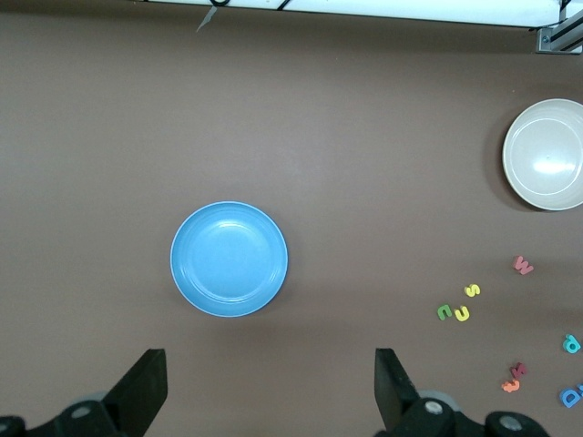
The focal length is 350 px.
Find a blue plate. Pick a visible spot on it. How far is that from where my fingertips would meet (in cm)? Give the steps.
Where the fingertips would meet: pixel (272, 355), depth: about 16.4 cm
Blue plate: pixel (230, 250), depth: about 61.6 cm
Forward = object depth - fingertip depth = 61.6 - 16.4 = 45.2 cm
Right of the fingertips: about -10.2 cm
Down from the fingertips: about -1.3 cm
Total distance = sqrt(forward^2 + right^2 + down^2) = sqrt(45.2^2 + (-10.2)^2 + (-1.3)^2) = 46.4 cm
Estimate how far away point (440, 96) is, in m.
0.632
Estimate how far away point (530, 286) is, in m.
0.650
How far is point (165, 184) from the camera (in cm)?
61.2
